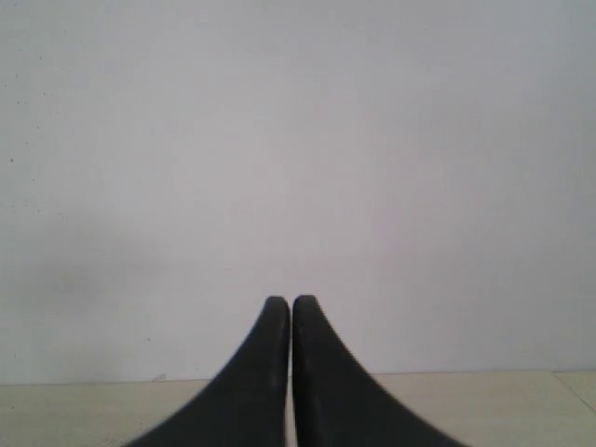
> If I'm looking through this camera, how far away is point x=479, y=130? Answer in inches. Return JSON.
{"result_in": 23.9}
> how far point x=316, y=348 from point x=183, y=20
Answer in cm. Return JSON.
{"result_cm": 58.0}
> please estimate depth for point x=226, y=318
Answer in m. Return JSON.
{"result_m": 0.678}
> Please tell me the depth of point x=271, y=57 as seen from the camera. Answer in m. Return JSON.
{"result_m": 0.592}
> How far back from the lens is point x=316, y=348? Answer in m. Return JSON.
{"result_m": 0.088}
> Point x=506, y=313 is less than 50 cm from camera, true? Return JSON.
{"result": false}
